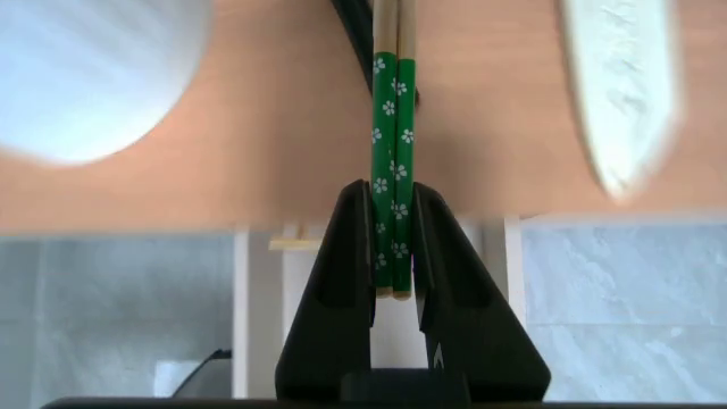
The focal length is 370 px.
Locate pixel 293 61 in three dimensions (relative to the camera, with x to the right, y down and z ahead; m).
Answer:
(-0.039, -0.079, 0.207)

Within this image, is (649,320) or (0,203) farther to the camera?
(649,320)

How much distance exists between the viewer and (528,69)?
191 mm

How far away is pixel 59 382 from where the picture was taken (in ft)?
3.466

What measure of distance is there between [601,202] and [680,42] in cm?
9.9

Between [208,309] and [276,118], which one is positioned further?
[208,309]

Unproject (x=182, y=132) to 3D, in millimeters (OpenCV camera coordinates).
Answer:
(-102, -40, 208)

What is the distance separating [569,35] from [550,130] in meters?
0.048

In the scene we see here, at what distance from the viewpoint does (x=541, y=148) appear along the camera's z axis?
0.185m

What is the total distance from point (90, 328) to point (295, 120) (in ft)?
3.886

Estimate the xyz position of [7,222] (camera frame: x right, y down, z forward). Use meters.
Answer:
(-0.204, 0.011, 0.211)

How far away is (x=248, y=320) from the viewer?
1.475 ft

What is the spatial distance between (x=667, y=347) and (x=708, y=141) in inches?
37.40

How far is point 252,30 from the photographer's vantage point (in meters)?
0.212

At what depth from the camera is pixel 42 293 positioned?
105.3 cm

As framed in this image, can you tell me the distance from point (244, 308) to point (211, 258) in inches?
23.06

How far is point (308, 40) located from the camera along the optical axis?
0.208 metres

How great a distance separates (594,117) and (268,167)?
164 mm

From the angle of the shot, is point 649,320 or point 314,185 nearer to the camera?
point 314,185

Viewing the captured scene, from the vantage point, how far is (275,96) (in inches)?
8.07

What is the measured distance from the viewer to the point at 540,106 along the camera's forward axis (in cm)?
18.8
